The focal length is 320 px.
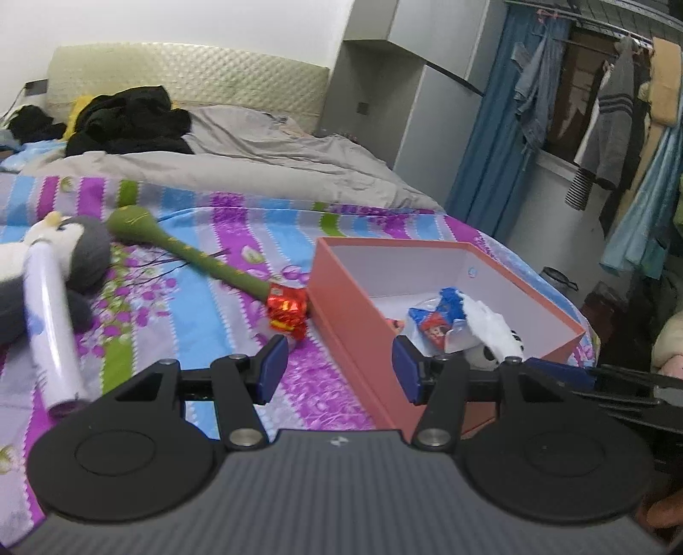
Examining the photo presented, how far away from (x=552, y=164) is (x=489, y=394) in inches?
99.42

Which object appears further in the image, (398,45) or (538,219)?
(538,219)

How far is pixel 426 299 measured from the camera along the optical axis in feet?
2.002

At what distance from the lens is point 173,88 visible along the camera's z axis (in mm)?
1453

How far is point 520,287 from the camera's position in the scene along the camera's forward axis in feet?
1.661

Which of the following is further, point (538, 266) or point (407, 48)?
point (538, 266)

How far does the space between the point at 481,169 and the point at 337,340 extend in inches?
96.62

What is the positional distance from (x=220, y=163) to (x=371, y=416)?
68.0cm

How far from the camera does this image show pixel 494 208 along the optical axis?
226.2 centimetres

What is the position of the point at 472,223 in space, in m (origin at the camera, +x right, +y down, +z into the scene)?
(1.064, -0.377, 2.424)

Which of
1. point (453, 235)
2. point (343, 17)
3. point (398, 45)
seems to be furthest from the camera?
point (343, 17)

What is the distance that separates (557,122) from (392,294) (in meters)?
2.694

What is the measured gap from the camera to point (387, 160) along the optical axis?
2133 millimetres

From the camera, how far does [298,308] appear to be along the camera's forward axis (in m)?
0.465

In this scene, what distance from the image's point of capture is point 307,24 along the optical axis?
167.9cm

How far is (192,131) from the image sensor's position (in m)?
0.975

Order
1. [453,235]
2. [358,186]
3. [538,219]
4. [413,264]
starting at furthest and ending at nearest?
[538,219] → [358,186] → [453,235] → [413,264]

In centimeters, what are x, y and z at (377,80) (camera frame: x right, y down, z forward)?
(27.3, -142.9, 210.1)

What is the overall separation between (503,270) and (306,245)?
0.397m

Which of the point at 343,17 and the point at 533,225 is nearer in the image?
the point at 343,17

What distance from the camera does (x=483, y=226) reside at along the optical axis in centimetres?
236.4

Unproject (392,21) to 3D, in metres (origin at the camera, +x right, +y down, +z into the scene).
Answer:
(0.300, -1.441, 1.432)

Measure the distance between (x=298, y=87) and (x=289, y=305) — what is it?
186.5 cm
